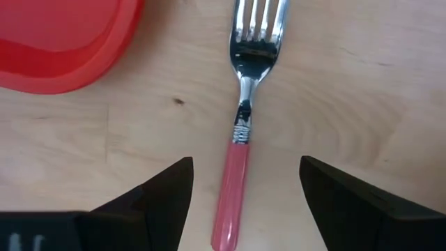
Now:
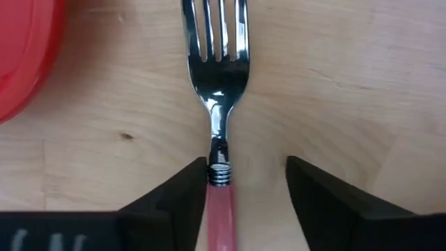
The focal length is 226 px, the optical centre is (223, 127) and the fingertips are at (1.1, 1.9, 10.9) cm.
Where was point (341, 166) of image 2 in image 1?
[358, 132]
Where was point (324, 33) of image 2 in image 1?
[354, 16]
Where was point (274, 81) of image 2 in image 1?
[305, 57]
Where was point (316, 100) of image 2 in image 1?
[340, 74]
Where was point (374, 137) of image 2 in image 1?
[389, 108]
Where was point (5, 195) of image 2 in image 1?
[76, 149]
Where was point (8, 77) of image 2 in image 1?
[87, 49]
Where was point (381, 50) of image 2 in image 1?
[401, 32]
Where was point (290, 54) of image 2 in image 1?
[322, 34]
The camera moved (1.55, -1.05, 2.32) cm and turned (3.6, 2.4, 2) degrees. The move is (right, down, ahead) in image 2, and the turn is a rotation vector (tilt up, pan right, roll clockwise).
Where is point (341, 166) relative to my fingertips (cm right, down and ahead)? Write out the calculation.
In image 1: (358, 132)
Lens distortion: small
With the camera's turn undone = (358, 132) rotated by (-3.6, -2.4, -2) degrees = (346, 141)
Disparity in y = 141 - 166 = -25 px
Pixels from centre = 141 - 127 = 14 px
Depth = (focal length * move down - pixels from centre * move ahead) / disparity = (226 * (-1.05) - 14 * 2.32) / (-25) = (-237.3 - 32.48) / (-25) = -269.78 / (-25) = 10.8 cm
Right of the camera = (x - centre x) * depth / focal length = (341 - 223) * 10.8 / 226 = 5.6 cm
Down from the camera = (y - centre y) * depth / focal length = (166 - 127) * 10.8 / 226 = 1.9 cm
From the fingertips = (right, down, depth) - fingertips = (5.6, 1.9, 10.8) - (1.1, 1.9, 10.9) = (4.5, 0.0, -0.1) cm
Would closing now pinch that exact spot? maybe
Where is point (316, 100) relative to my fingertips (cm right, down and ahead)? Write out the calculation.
In image 1: (340, 74)
Lens distortion: small
With the camera's turn undone = (340, 74) rotated by (-3.6, -2.4, -2) degrees = (325, 86)
Disparity in y = 86 - 100 = -14 px
Pixels from centre = 86 - 127 = -41 px
Depth = (focal length * move down - pixels from centre * move ahead) / disparity = (226 * (-1.05) - (-41) * 2.32) / (-14) = (-237.3 - (-95.12)) / (-14) = -142.18 / (-14) = 10.2 cm
Right of the camera = (x - centre x) * depth / focal length = (316 - 223) * 10.2 / 226 = 4.2 cm
Down from the camera = (y - centre y) * depth / focal length = (100 - 127) * 10.2 / 226 = -1.2 cm
From the fingertips = (right, down, depth) - fingertips = (4.2, -1.2, 10.2) - (1.1, 1.9, 10.9) = (3.1, -3.1, -0.7) cm
Would closing now pinch that exact spot? no
